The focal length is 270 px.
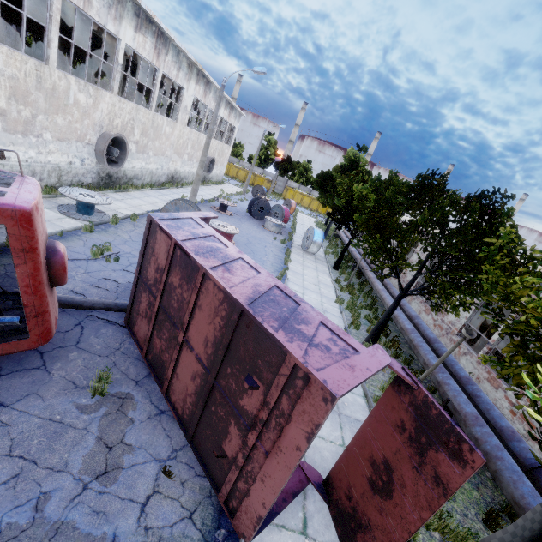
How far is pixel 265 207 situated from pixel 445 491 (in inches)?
982

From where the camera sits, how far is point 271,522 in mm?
4484

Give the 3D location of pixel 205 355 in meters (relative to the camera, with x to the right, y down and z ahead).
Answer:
(-1.14, 1.47, 4.77)

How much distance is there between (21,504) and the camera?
142 inches

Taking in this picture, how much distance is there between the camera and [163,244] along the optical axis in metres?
5.82

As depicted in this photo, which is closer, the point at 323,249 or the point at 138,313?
the point at 138,313

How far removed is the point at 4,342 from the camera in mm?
4806

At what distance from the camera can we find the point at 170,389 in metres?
5.63

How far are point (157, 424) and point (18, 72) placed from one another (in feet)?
45.3

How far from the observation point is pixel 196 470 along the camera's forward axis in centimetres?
477

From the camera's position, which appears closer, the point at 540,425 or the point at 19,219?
the point at 540,425

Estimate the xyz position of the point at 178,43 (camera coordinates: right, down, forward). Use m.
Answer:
(-6.15, -15.18, 18.30)

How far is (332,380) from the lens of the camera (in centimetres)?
322

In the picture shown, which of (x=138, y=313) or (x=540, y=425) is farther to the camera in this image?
(x=138, y=313)

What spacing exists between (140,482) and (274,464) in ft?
7.71

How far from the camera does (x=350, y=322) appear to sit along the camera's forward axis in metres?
12.9

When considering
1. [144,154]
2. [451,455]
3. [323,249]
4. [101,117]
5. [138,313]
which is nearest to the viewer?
[451,455]

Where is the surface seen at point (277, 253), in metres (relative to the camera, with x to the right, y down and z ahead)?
(0.44, -1.21, 18.84)

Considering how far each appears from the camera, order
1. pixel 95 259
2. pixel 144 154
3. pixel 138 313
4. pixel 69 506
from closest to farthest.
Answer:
pixel 69 506 < pixel 138 313 < pixel 95 259 < pixel 144 154

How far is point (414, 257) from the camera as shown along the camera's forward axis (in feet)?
66.1

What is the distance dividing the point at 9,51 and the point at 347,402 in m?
16.5

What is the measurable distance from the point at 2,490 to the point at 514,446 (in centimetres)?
1036

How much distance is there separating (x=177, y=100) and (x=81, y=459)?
101ft
